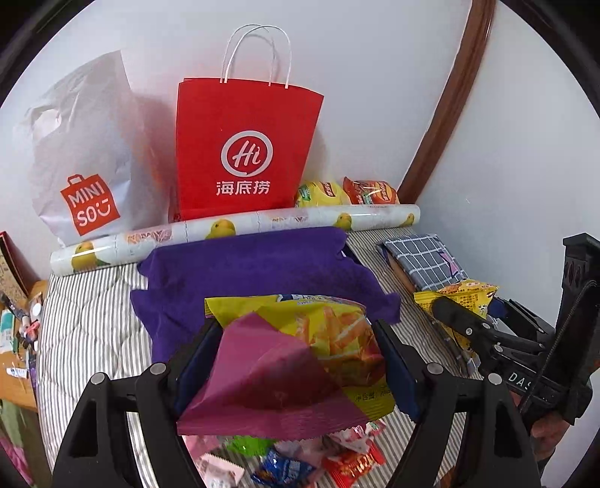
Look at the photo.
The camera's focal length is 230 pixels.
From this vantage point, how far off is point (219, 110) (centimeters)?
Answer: 26.0 cm or so.
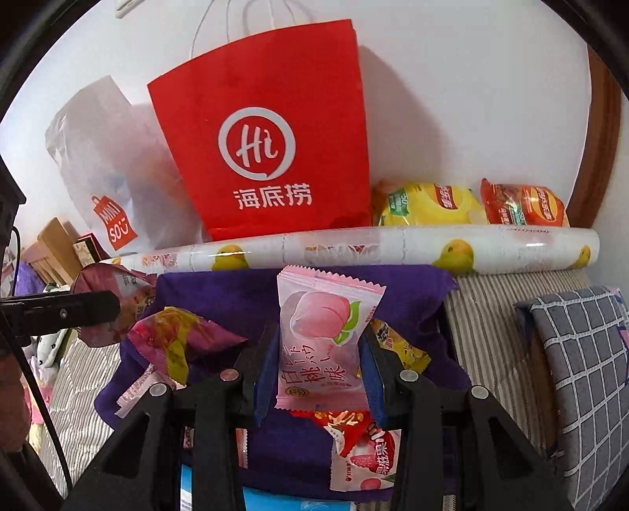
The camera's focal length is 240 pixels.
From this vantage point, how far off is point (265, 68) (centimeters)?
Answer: 16.0 cm or so.
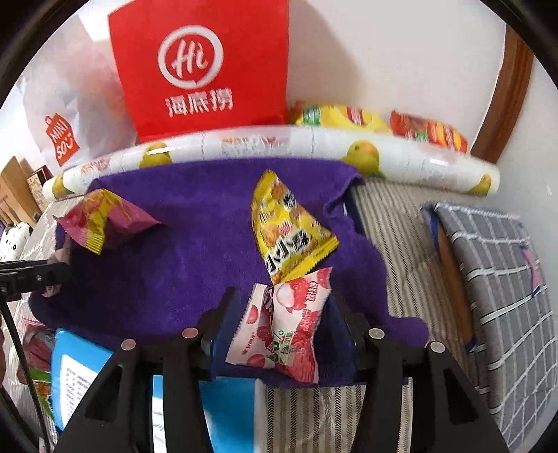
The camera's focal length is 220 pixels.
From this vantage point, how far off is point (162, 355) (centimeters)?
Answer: 6.4 cm or so.
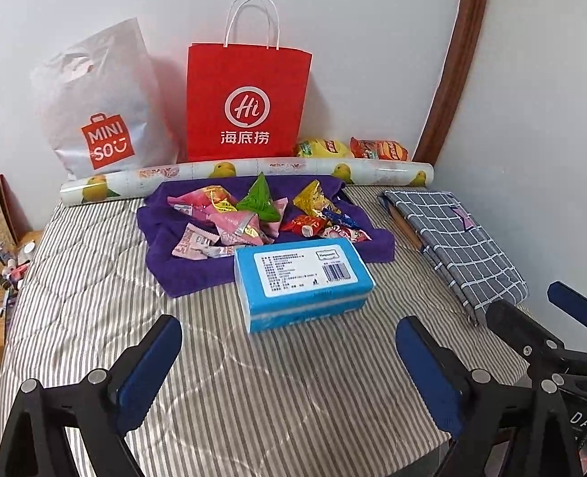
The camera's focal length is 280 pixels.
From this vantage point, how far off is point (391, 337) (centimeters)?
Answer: 33.3 cm or so.
